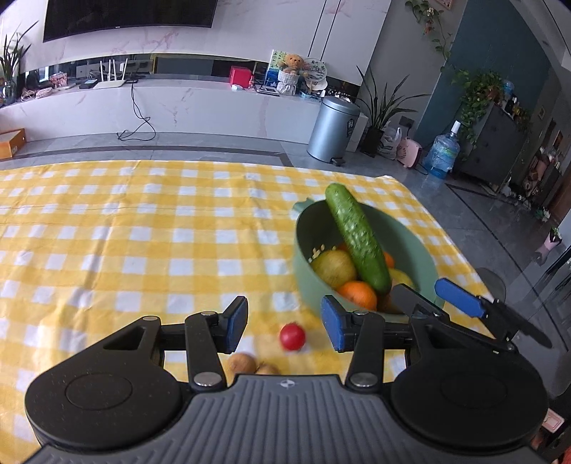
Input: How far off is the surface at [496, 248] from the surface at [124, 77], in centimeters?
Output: They're about 285.0 cm apart.
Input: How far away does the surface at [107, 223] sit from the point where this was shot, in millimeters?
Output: About 327 mm from the camera.
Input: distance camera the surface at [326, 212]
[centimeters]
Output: 36.6 cm from the camera.
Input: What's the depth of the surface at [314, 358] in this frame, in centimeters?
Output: Its depth is about 27.1 cm.
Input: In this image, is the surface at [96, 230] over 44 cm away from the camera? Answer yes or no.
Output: no
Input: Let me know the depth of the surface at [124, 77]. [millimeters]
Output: Roughly 1240 mm from the viewpoint.
